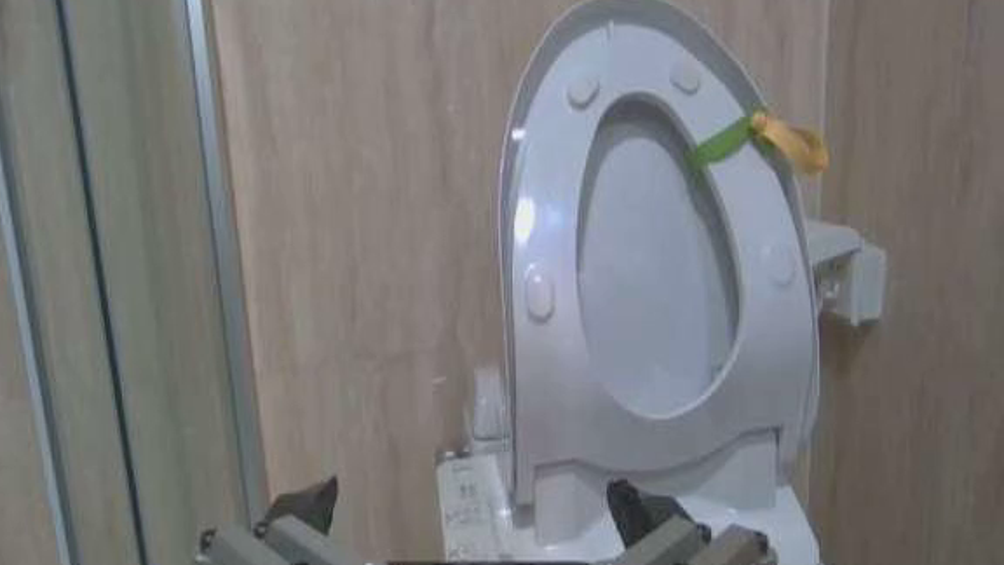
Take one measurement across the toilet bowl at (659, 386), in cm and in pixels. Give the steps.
True size ≈ 46.6 cm
Endpoints: (470, 433), (816, 348)
Size in pixels = √((816 − 470)² + (433 − 348)²) = 356 px
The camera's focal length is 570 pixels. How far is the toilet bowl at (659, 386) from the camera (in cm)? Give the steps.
Distance from the camera = focal length × true size ÷ size in pixels = 570 × 46.6 ÷ 356 = 74.6 cm
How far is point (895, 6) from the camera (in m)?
0.876
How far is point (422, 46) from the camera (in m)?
0.963
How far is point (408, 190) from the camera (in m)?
0.998
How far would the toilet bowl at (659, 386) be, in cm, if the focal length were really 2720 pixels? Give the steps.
Distance from the camera = focal length × true size ÷ size in pixels = 2720 × 46.6 ÷ 356 = 356.0 cm
